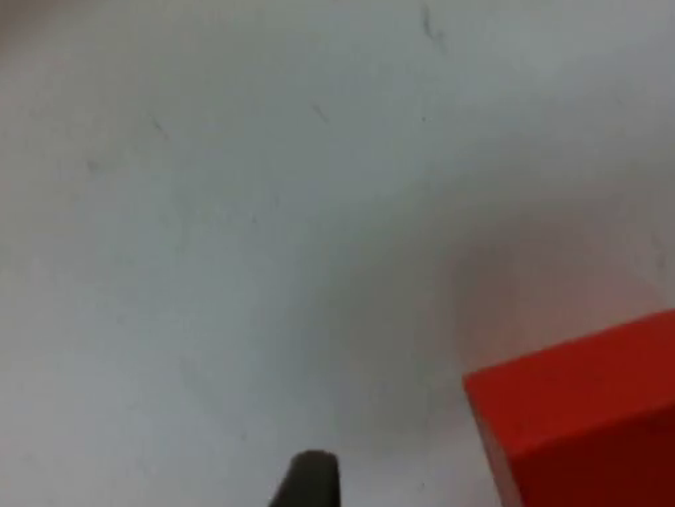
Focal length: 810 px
Question: Depth check: which is nearer the camera, the surface at (94, 282) or the cube located at (642, 451)?
Answer: the cube located at (642, 451)

Question: Check: the surface at (243, 90) nearer than 9 cm to camera?
Answer: no

Question: How far is the surface at (536, 352) from where the picture was taken in cm?
Answer: about 18.4 cm

